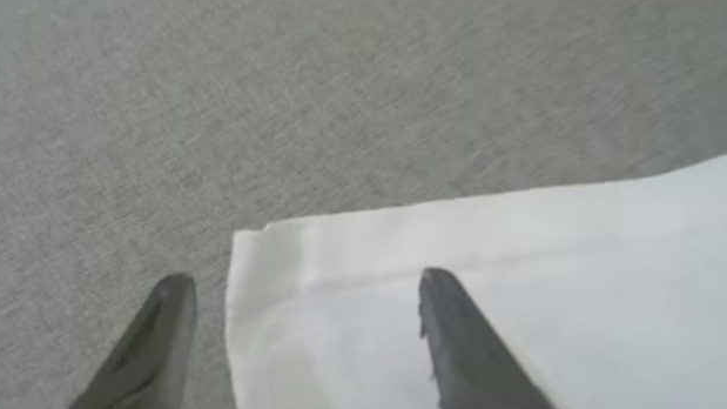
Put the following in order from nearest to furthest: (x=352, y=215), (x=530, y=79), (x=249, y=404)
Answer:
(x=249, y=404)
(x=352, y=215)
(x=530, y=79)

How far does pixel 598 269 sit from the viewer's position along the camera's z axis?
0.441ft

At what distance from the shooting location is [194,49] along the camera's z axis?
0.163m

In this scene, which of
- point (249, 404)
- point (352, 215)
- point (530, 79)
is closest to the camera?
point (249, 404)

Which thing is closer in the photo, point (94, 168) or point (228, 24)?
point (94, 168)

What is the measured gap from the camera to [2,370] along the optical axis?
119mm

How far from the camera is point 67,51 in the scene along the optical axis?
0.536 feet

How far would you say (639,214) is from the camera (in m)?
0.141

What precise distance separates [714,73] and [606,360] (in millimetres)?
89

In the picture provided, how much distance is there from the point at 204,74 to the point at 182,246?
52mm

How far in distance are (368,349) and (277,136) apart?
0.060 meters

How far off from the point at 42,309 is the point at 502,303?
105mm

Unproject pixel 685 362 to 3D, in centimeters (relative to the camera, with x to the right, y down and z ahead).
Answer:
(6.6, 3.3, 12.3)

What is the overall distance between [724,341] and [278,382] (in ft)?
0.309

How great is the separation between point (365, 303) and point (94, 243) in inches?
2.64

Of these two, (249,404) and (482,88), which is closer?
(249,404)

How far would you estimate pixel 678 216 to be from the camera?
0.141m

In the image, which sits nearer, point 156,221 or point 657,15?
point 156,221

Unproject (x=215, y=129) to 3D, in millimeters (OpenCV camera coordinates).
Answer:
(-39, -20, 150)

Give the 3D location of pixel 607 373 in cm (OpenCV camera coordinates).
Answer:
(5.0, 3.5, 12.2)

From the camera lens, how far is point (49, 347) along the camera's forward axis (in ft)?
0.399

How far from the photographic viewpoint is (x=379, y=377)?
0.123m

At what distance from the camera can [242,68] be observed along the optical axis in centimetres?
16.0
